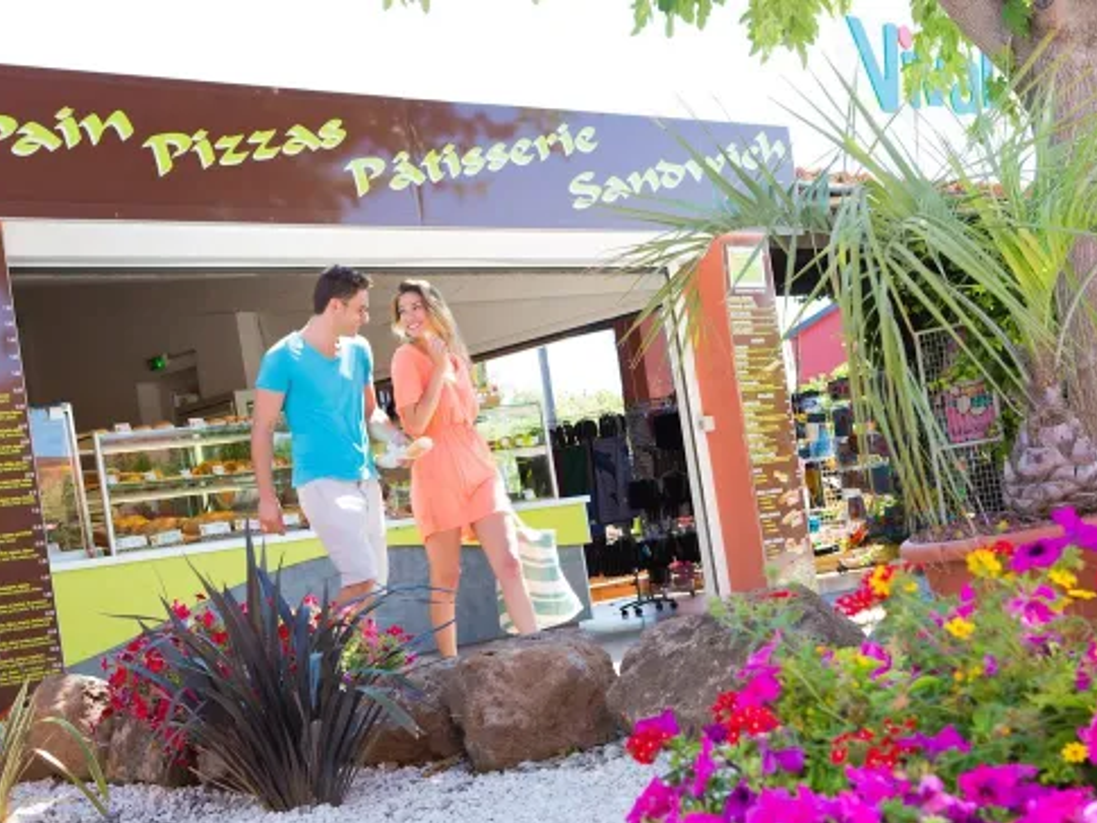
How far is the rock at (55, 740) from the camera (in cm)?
497.7
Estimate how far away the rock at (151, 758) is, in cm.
468.4
